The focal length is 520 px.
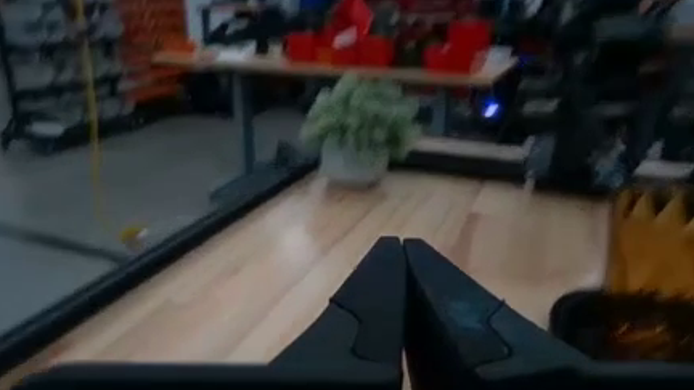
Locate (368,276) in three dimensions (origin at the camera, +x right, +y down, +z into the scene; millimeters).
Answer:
(4, 13, 86)

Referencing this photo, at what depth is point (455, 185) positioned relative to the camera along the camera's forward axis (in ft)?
2.427

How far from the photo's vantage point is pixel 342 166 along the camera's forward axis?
0.717m

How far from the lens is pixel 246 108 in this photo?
3.527 meters

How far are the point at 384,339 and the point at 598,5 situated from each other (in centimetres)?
57.1

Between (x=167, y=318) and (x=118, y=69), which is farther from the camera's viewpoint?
(x=118, y=69)

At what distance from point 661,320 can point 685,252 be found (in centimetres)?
5.5

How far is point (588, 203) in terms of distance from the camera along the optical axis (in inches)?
26.32

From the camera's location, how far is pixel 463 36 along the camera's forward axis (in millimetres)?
2355

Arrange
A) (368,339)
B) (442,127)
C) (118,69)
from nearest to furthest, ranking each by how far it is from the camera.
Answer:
(368,339) → (442,127) → (118,69)

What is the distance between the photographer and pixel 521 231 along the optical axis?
58.8 centimetres

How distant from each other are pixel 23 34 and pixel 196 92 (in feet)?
5.236

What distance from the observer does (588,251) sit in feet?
1.770

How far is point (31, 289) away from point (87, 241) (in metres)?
0.456

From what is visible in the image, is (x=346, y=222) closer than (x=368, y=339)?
No

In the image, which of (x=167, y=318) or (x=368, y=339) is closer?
(x=368, y=339)

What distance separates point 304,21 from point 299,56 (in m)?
0.447

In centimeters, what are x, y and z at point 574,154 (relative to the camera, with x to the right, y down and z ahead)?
(31.3, -5.5, 70.4)

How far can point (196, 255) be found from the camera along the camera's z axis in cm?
53.1

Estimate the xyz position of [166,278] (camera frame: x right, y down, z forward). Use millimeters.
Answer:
(-168, 77, 490)

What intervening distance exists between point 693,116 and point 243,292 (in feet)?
1.533

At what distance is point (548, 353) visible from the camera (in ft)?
0.203

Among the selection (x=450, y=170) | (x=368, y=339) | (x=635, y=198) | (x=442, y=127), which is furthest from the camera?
(x=442, y=127)
